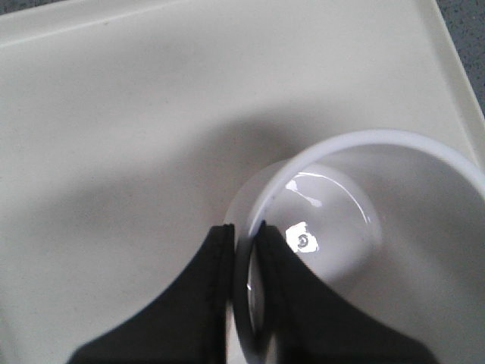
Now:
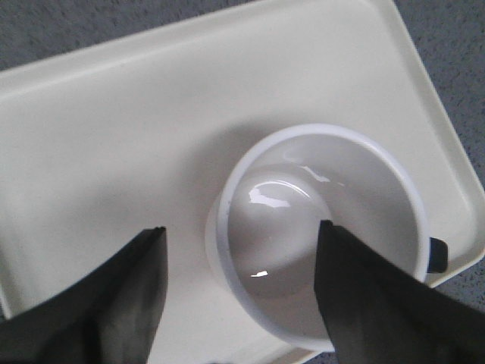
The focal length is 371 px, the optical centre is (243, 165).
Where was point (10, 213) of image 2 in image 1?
out of view
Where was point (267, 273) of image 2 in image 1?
hidden
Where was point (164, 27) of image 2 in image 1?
out of view
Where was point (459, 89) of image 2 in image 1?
out of view
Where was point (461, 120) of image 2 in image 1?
out of view
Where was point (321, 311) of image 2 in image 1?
on the gripper
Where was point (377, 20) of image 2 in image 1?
out of view
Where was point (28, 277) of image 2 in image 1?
out of view
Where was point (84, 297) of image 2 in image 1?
on the gripper
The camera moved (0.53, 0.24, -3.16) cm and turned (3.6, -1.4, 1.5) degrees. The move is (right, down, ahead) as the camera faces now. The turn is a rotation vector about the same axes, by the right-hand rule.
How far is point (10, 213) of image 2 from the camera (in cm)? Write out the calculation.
Match in image 1: out of view, so can't triangulate
Depth by eye: about 21.0 cm
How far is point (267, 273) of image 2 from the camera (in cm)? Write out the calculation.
Match in image 1: hidden, so can't triangulate
Depth by eye: about 23.3 cm
